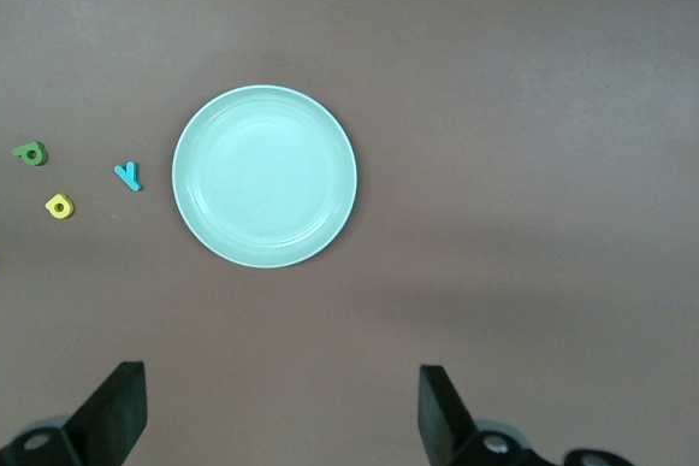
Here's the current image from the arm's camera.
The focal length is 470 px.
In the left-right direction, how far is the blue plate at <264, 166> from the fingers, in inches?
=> Left 1.8 inches.
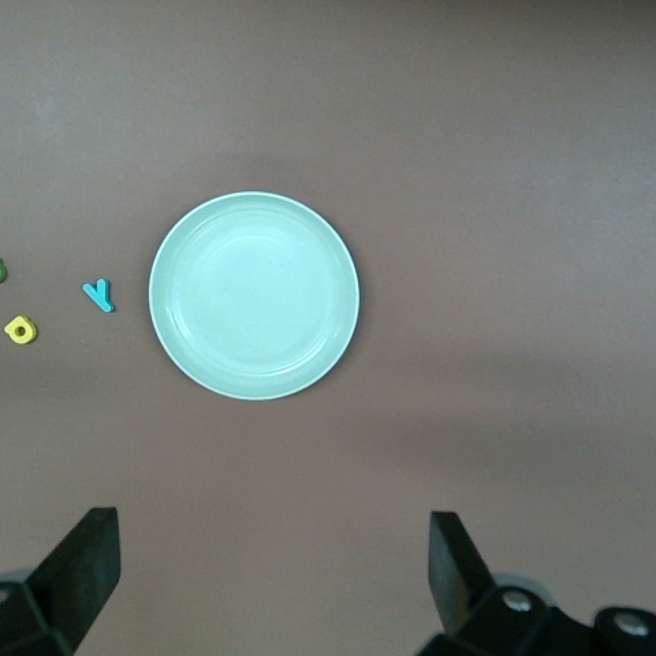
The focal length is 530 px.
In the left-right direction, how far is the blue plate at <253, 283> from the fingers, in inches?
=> Left 1.7 inches.
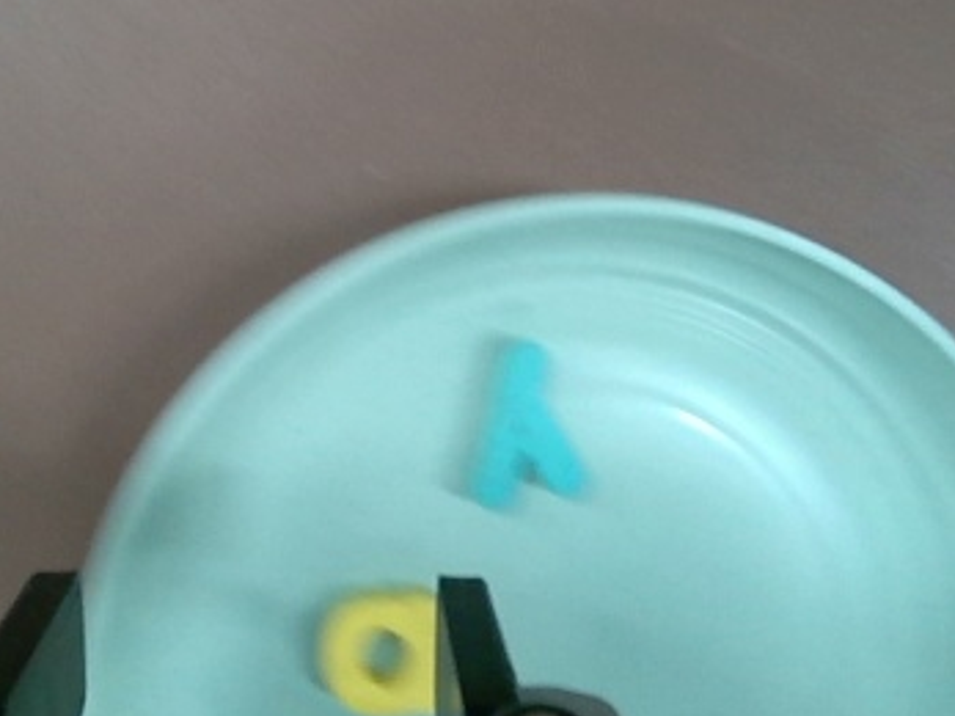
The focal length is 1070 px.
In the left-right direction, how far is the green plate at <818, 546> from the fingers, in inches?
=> Right 4.4 inches.
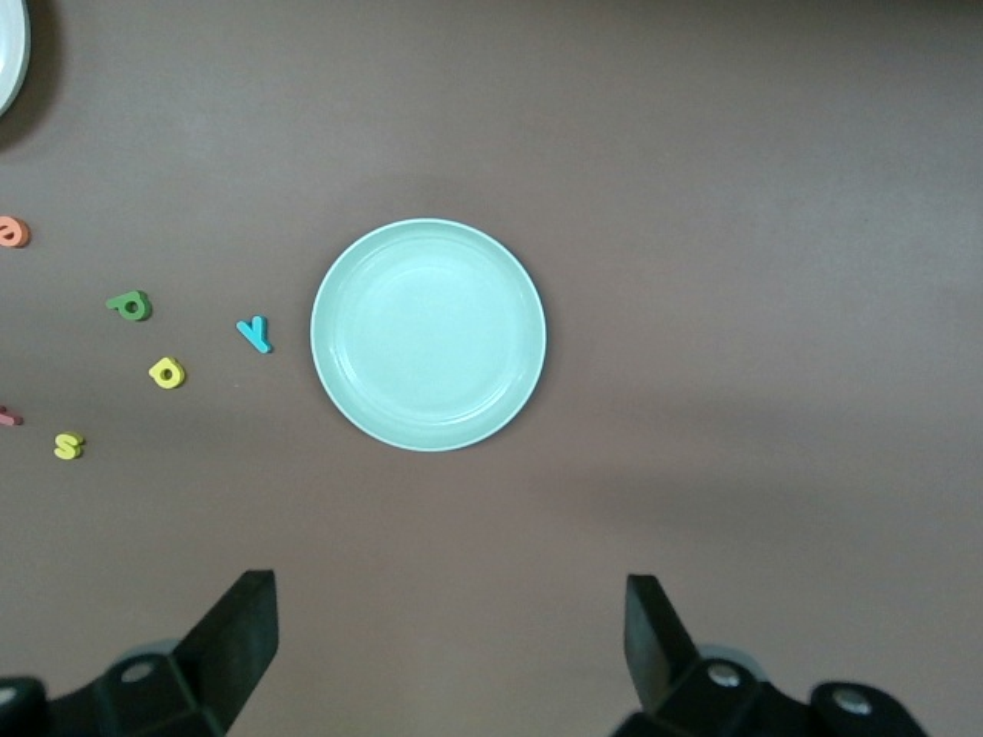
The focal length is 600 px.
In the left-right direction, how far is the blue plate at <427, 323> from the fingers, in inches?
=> Left 1.8 inches.
